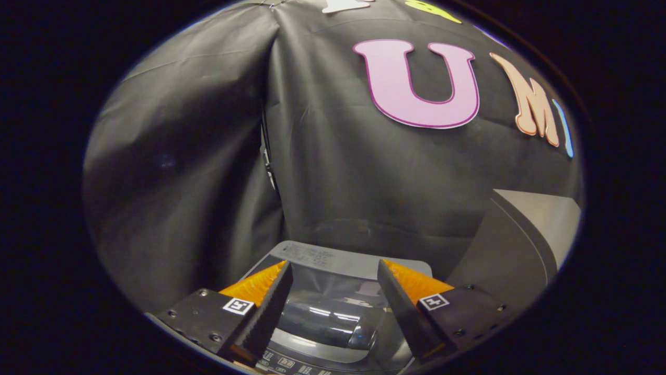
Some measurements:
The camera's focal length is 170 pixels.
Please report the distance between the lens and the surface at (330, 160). ~31.7 centimeters
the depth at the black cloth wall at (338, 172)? ~32.0 centimeters
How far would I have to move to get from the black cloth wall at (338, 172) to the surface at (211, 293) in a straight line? ~29.0 centimeters
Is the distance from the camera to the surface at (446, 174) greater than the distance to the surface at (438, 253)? no
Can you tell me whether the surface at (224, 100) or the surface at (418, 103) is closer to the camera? the surface at (418, 103)
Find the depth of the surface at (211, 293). ~6.3 centimeters
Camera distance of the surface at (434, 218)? ~27.9 centimeters
